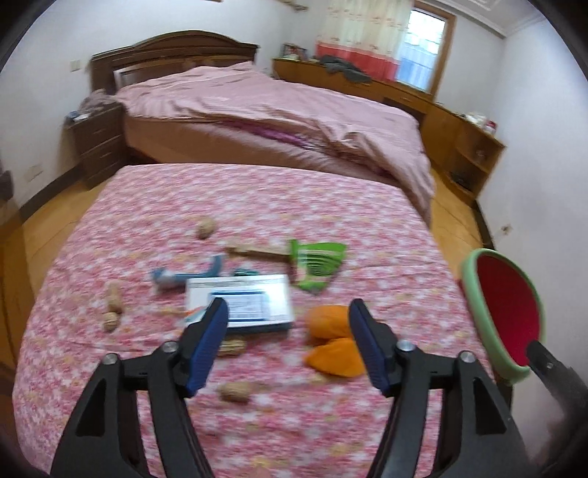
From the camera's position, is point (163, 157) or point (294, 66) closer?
point (163, 157)

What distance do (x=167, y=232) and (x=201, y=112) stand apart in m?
0.911

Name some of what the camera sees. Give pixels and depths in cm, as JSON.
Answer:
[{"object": "light card box", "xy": [243, 305], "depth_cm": 17.8}, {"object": "green wrapper", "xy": [316, 265], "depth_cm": 23.7}, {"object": "flowered bench", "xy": [257, 423], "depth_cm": 12.8}]

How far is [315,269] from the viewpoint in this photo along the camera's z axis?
23.4 centimetres

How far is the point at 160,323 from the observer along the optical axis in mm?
170

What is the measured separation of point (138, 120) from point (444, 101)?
11.290ft

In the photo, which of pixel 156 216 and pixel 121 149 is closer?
pixel 156 216

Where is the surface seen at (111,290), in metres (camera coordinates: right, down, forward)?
(-0.177, 0.047, 0.167)

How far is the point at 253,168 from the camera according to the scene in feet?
1.244

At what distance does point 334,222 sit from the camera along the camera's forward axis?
0.306m

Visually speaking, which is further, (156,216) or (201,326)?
(156,216)

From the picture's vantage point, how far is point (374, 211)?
1.126ft

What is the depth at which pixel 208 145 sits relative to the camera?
0.883m

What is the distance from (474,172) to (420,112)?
1011 millimetres

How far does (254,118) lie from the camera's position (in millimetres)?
801

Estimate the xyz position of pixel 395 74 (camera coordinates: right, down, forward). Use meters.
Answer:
(1.437, -2.322, 2.208)

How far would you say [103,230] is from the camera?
229mm

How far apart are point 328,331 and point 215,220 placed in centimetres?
18.2
